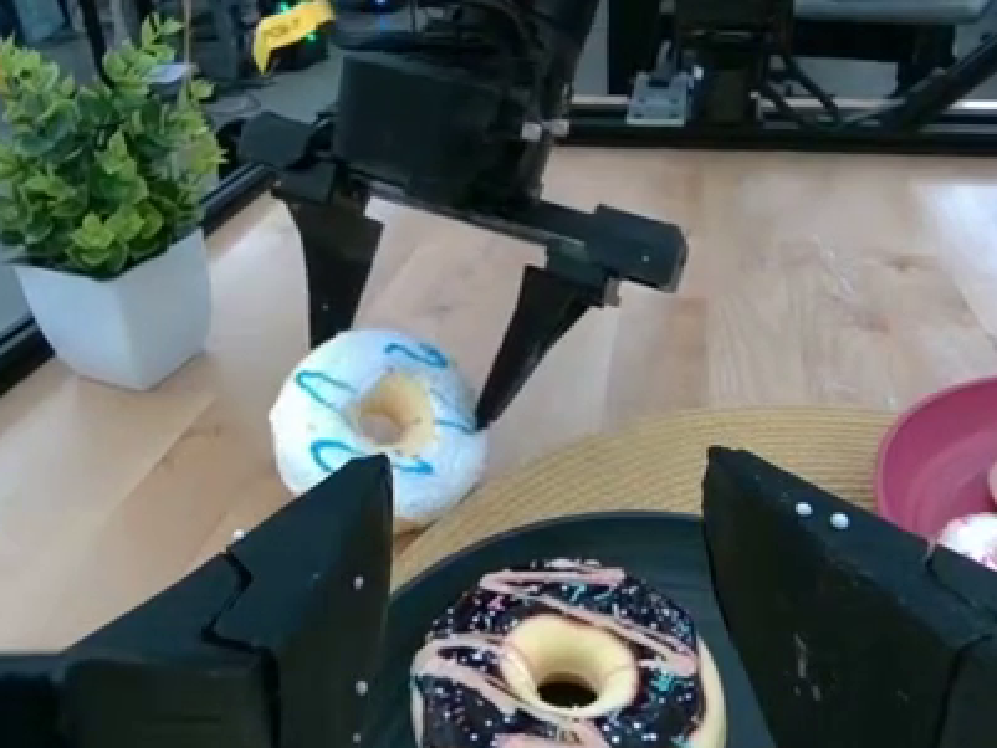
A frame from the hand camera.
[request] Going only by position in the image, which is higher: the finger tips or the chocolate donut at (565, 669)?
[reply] The finger tips.
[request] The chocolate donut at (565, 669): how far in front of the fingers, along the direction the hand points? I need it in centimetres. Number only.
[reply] 8.3
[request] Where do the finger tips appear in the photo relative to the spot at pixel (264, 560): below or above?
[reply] Above.
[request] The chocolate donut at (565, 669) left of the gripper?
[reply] No.
